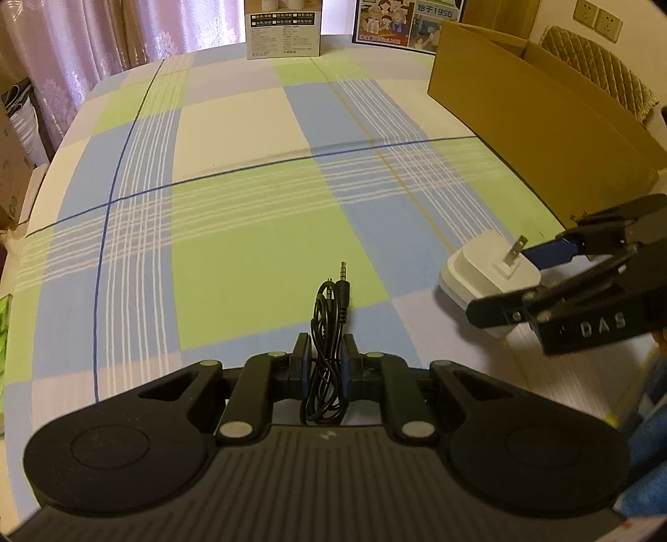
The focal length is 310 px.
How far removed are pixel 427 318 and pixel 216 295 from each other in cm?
14.8

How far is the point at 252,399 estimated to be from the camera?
0.074m

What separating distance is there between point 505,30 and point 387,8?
1.705 ft

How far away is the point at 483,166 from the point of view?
0.317 metres

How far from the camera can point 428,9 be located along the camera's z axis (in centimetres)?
44.2

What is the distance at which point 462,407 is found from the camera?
66 millimetres

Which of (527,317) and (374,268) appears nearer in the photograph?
(527,317)

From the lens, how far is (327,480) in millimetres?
47

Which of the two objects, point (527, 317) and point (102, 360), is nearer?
point (527, 317)

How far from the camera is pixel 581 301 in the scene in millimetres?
106

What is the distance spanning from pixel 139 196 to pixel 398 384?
0.289m

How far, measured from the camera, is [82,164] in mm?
284

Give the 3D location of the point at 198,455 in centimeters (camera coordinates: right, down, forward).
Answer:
(-2.6, 3.7, 5.0)

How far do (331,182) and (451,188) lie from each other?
120mm

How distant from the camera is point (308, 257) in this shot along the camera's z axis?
23.2 centimetres

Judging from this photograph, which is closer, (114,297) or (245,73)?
(114,297)

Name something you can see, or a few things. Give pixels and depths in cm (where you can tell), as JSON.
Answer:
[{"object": "blue picture carton", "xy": [400, 25], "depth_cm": 48.4}, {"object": "brown cardboard box", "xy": [537, 121], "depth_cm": 25.2}, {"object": "coiled black audio cable", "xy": [329, 316]}, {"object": "printed carton", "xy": [283, 28], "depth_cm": 40.9}]

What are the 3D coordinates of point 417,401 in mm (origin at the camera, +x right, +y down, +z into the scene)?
(22, 34, 73)
